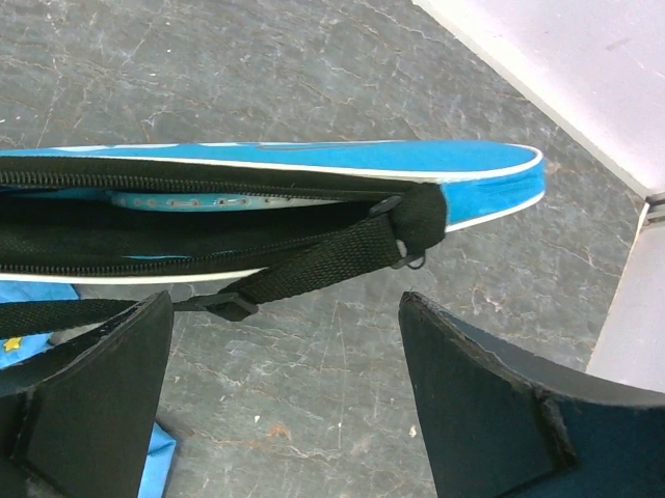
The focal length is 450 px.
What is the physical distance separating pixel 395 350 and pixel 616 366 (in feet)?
0.86

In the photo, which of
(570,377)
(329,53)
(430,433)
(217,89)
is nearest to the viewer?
(570,377)

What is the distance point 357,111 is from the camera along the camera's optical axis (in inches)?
17.27

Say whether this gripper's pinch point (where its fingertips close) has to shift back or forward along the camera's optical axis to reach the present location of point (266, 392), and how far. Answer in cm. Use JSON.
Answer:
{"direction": "forward", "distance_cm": 21.9}

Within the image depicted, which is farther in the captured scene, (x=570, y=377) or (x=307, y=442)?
(x=307, y=442)

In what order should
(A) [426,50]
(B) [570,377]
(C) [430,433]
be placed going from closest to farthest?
(B) [570,377] < (C) [430,433] < (A) [426,50]

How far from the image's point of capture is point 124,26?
1.207 ft

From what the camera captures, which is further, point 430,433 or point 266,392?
point 266,392

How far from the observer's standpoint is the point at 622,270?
0.53 meters

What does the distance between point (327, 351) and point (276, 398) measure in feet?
0.20

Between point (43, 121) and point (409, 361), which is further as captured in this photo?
point (43, 121)

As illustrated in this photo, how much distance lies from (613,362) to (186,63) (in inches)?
20.74

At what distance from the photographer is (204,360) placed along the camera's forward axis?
0.35 metres

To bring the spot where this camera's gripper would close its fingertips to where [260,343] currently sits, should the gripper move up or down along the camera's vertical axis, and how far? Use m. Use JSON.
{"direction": "down", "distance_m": 0.062}

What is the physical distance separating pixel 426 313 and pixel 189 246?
0.10 meters

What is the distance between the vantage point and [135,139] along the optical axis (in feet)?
1.18

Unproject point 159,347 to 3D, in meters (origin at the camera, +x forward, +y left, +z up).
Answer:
(0.128, 0.051, -0.029)

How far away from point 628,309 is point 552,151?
19.5cm

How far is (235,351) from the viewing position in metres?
0.36

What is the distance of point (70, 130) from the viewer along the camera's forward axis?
1.117 feet

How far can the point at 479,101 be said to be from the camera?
495 millimetres

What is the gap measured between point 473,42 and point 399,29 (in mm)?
90

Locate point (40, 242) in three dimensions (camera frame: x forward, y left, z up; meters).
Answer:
(0.161, 0.112, 0.003)

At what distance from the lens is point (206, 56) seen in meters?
0.39

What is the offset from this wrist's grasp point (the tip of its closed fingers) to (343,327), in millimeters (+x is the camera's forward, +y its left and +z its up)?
(252, -24, -52)

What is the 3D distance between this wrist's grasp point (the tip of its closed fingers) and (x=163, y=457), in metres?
0.24

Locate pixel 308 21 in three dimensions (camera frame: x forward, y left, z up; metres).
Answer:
(0.433, 0.024, 0.220)
